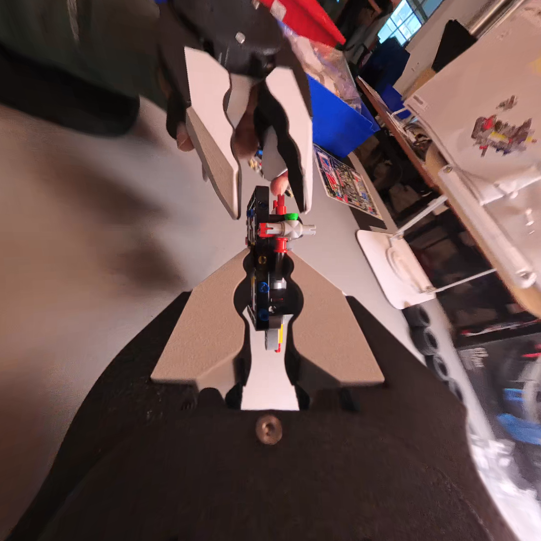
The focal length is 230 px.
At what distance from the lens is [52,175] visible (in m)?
0.19

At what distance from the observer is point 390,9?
2.36m

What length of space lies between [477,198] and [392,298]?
0.20m

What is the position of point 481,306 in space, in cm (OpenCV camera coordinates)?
(161.0, 27.4, 173.1)

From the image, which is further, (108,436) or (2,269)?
(2,269)

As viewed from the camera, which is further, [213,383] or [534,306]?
[534,306]

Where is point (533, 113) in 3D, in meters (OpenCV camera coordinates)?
(0.364, -0.216, 0.314)

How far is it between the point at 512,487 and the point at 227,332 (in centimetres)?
53.2

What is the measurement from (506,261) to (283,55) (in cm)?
38.4

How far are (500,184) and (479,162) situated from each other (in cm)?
4.5

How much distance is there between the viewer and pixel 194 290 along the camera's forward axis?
9.7cm

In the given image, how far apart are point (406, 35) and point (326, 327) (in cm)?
640.5

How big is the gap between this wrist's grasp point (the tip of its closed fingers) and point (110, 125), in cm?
22.3

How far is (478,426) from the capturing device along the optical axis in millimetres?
379

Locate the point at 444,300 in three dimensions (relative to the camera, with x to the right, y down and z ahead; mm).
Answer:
(1564, 270, 2044)

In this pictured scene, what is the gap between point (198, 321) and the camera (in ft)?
0.27

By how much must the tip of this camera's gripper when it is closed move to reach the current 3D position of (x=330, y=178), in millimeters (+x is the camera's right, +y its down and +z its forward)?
(132, -188, 349)

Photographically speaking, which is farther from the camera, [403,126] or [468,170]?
[403,126]

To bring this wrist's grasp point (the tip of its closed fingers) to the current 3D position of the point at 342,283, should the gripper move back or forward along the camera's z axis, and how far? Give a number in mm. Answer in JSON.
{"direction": "forward", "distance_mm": 196}

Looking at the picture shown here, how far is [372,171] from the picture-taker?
200.1 centimetres

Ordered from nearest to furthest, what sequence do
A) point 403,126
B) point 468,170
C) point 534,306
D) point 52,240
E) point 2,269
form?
1. point 2,269
2. point 52,240
3. point 534,306
4. point 468,170
5. point 403,126

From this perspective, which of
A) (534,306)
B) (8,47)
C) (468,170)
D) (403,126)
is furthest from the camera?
(403,126)

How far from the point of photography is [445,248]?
2122 mm

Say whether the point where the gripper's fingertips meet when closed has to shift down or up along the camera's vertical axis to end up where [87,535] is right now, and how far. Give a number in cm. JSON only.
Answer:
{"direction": "down", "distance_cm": 5.7}

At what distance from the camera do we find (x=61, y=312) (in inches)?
5.97

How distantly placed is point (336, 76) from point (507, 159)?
1.329 feet

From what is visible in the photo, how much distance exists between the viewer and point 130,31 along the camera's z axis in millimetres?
186
